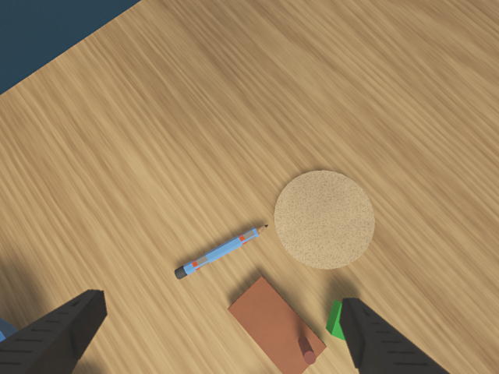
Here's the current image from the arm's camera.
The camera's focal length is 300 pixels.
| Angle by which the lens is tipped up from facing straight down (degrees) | 14 |
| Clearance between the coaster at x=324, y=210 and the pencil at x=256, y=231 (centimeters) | 0.6 |
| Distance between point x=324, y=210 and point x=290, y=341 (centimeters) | 12.3 |
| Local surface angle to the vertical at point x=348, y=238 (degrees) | 90 |
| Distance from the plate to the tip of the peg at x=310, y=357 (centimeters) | 4.5 |
